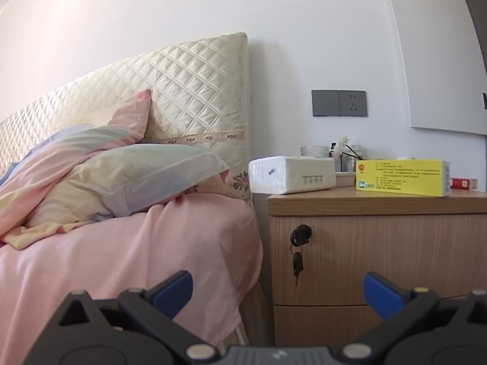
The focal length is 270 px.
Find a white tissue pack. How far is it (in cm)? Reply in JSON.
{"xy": [292, 174], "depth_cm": 39.4}
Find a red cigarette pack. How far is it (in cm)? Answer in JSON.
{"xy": [463, 183], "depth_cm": 44.7}
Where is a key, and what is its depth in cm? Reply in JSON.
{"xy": [298, 263], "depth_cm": 34.8}
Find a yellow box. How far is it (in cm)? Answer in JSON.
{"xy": [402, 181], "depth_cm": 36.7}
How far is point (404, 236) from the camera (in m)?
0.349
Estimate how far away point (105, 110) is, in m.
0.605
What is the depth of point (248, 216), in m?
0.566
